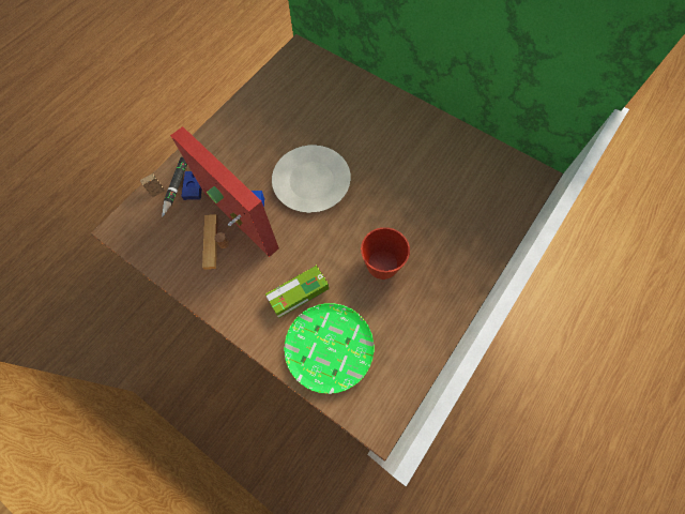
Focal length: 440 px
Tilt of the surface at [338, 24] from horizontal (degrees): 90°
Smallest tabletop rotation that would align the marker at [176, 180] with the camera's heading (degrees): 13°
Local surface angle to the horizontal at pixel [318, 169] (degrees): 0°
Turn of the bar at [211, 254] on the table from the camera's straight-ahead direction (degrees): 2°
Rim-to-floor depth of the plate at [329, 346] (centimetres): 1.1 cm
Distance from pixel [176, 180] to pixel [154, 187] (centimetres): 4.7 cm
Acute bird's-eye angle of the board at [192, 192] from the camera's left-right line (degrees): 89°
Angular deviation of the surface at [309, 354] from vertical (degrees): 90°
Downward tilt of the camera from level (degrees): 67°
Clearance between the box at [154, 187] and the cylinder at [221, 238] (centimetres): 18.2 cm
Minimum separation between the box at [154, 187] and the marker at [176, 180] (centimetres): 1.1 cm
